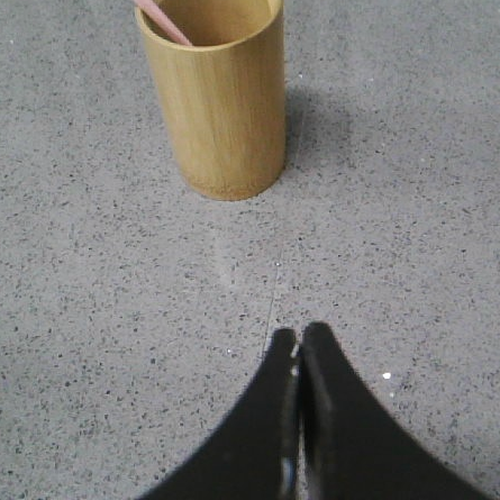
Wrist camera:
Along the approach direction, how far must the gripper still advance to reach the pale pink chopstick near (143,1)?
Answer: 22 cm
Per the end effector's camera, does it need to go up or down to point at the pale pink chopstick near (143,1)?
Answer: up
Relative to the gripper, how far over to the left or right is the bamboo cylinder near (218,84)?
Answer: 5 cm left
